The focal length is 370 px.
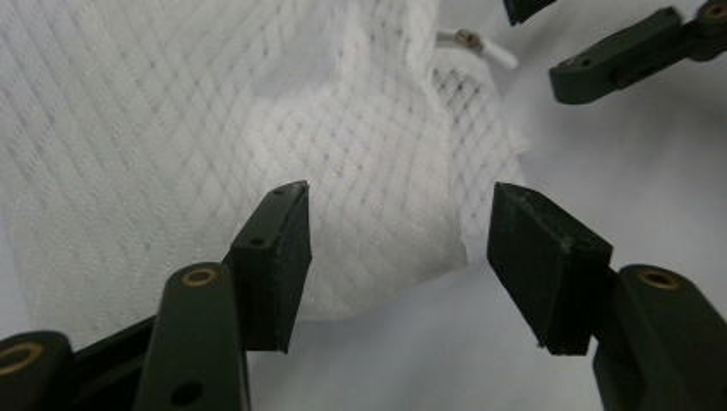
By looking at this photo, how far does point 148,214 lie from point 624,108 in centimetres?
24.7

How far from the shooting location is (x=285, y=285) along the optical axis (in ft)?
0.266

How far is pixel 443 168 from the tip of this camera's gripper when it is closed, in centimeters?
5.3

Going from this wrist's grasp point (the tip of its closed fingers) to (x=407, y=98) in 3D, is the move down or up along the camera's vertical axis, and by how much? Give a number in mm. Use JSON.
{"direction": "up", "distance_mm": 51}

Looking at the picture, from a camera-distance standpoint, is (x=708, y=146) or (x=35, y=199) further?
(x=708, y=146)

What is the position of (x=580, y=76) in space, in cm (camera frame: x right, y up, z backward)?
(7.7, 4.6, -13.2)

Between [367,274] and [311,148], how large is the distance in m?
0.060

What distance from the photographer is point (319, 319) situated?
0.141 meters

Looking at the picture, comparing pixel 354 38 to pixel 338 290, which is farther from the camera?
pixel 354 38

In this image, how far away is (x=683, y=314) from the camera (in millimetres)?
60

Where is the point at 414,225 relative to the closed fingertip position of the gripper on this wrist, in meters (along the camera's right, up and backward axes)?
(0.010, -0.006, -0.034)

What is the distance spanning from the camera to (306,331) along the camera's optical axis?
0.139 m

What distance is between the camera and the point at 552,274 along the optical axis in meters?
0.075

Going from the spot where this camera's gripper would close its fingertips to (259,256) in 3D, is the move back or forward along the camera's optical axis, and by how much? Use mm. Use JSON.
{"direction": "back", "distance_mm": 38}

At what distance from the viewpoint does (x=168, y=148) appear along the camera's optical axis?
0.150 meters

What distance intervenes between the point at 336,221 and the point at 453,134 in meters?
0.071

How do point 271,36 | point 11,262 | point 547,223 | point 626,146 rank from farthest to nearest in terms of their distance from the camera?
point 626,146 > point 271,36 > point 11,262 > point 547,223

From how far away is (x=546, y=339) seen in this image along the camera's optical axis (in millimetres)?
77

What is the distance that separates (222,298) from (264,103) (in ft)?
0.399

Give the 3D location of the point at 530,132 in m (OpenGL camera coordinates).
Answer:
(0.085, 0.037, -0.189)

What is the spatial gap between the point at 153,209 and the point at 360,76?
0.347 feet

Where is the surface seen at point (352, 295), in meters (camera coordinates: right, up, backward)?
(-0.004, -0.035, -0.144)

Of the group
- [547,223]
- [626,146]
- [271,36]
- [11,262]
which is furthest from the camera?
[626,146]

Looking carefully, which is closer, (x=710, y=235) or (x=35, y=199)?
(x=35, y=199)

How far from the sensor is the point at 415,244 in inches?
5.77

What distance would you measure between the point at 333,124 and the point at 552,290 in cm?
11.8

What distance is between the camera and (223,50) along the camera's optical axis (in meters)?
0.163
